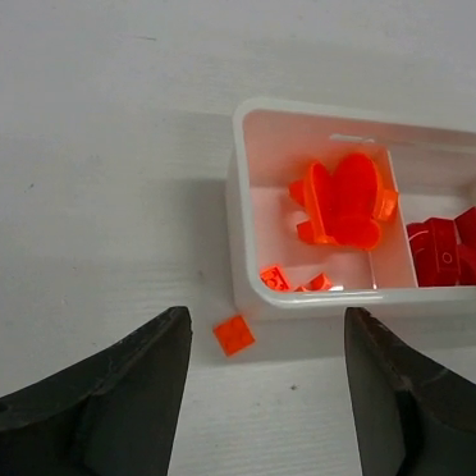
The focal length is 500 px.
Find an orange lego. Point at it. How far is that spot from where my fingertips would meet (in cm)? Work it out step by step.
Where the fingertips would meet: pixel (273, 317), depth ≈ 14.9 cm
Orange lego: pixel (234, 335), depth ≈ 24.8 cm
Forward = object depth - fingertip depth = 24.8 - 14.9 = 9.9 cm
Right of the fingertips ≈ -2.3 cm
Down from the fingertips ≈ 2.0 cm
Total distance = √(forward² + right² + down²) = √(9.9² + (-2.3)² + 2.0²) = 10.4 cm
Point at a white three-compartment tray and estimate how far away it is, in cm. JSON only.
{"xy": [445, 172], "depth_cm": 29.8}
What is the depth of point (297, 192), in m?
0.268
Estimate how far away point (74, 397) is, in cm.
8.1
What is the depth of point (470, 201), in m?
0.329
